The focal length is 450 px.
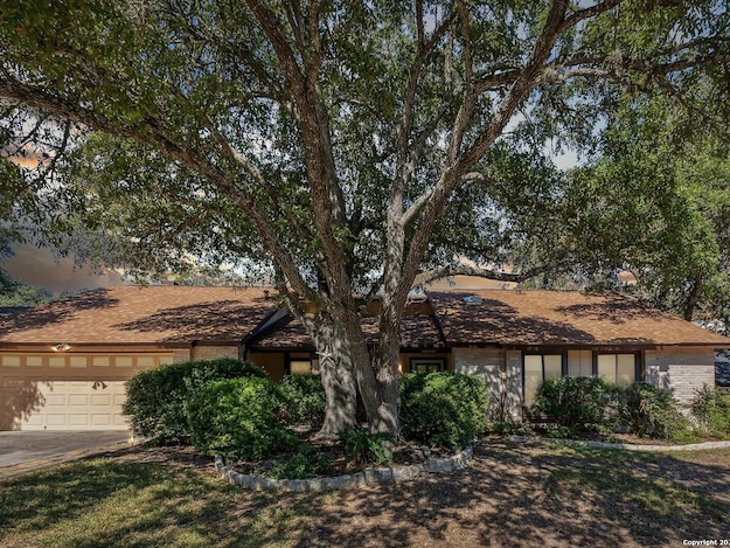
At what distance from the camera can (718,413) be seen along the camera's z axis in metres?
12.9

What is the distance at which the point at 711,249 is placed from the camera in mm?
12780

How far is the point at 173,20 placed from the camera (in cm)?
874

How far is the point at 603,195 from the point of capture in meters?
9.99

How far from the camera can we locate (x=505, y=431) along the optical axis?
40.9ft

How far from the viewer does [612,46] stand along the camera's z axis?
7.23 meters

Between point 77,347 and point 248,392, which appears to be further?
point 77,347

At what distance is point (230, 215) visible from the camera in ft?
29.7

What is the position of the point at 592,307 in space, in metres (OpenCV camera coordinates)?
(8.66, 1.29, 17.09)

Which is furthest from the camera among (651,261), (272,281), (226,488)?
(272,281)

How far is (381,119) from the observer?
1161 centimetres

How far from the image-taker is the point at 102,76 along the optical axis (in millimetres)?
6026

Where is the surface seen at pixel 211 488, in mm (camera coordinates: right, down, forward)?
(-2649, 3721, 7769)

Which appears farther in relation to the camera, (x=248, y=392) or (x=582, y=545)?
(x=248, y=392)

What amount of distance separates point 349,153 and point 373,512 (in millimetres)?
9388

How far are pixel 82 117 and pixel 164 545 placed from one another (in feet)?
19.4

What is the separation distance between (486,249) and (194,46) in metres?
8.90

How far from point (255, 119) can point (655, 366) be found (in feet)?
47.1

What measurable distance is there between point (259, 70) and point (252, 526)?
850cm

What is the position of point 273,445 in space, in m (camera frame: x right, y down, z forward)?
(-1.85, 3.48, 9.11)

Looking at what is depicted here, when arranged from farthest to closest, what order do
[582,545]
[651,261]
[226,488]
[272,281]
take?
[272,281]
[651,261]
[226,488]
[582,545]

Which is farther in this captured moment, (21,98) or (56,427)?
(56,427)

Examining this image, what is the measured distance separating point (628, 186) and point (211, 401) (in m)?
9.95
